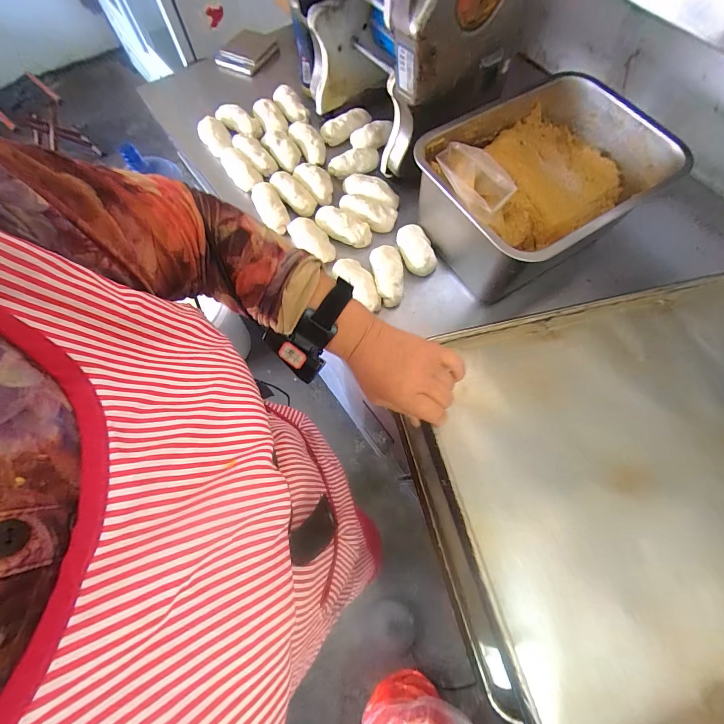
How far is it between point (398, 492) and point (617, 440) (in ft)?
3.025

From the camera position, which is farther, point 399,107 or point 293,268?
point 399,107

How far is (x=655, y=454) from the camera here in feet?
1.283

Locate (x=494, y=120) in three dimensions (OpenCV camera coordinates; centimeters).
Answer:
(21.9, -39.9, 55.0)

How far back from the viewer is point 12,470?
0.129m

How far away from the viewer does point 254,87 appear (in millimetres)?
782

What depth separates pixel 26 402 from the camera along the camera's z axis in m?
0.143

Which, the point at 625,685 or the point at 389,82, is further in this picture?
the point at 389,82

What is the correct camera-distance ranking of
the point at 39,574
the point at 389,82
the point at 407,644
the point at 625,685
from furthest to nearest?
the point at 407,644 → the point at 389,82 → the point at 625,685 → the point at 39,574

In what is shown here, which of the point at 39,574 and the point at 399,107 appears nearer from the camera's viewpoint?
the point at 39,574

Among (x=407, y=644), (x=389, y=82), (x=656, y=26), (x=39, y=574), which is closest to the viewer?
(x=39, y=574)

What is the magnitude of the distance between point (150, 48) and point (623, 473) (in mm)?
2085

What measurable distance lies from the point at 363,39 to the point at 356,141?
0.193 metres

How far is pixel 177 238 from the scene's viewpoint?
0.264m

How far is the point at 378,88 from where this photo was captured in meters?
0.713

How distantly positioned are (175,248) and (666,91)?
0.983m

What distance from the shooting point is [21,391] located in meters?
0.142

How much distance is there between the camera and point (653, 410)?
409 mm

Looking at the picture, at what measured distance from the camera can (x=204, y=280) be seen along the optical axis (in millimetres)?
307

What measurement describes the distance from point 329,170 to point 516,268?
0.418m

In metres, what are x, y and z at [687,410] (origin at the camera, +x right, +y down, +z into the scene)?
(0.405, 0.061, 0.414)

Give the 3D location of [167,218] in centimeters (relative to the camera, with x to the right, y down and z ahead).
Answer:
(-15.1, -11.2, 25.8)

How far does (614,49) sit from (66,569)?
1171 millimetres
